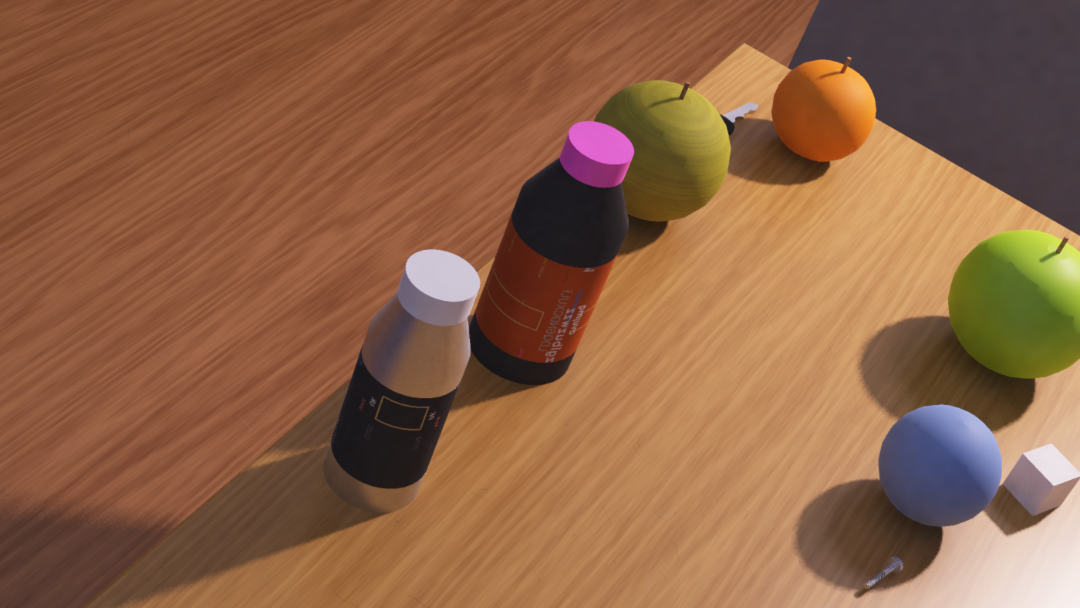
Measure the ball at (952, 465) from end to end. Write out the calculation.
Real span ≈ 5.5 cm
Edges: (879, 465), (1001, 465)
Span in the image = 1001 − 879 = 122 px
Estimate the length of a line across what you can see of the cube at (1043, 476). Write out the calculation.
Real span ≈ 3.1 cm
Edges: (1019, 501), (1064, 457)
Span in the image = √((1064 − 1019)² + (501 − 457)²) = 63 px
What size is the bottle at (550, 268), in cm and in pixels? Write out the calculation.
Real span ≈ 13.1 cm
Edges: (506, 379), (607, 125)
Span in the image = √((607 − 506)² + (379 − 125)²) = 273 px
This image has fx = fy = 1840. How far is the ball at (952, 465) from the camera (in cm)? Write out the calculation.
Distance from the camera = focal length × real span / span in the image = 1840 × 5.5 / 122 = 83.0 cm
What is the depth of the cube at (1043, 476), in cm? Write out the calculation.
Distance from the camera = focal length × real span / span in the image = 1840 × 3.1 / 63 = 90.5 cm
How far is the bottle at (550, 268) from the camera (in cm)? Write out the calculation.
Distance from the camera = focal length × real span / span in the image = 1840 × 13.1 / 273 = 88.3 cm
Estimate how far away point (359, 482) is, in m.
0.761
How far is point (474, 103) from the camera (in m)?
2.371
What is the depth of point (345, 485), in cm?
76.6
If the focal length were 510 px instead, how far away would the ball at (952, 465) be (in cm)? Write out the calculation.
Distance from the camera = focal length × real span / span in the image = 510 × 5.5 / 122 = 23.0 cm
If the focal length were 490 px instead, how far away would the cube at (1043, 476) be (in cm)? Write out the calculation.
Distance from the camera = focal length × real span / span in the image = 490 × 3.1 / 63 = 24.1 cm
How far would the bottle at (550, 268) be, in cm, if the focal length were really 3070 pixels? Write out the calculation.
Distance from the camera = focal length × real span / span in the image = 3070 × 13.1 / 273 = 147.3 cm
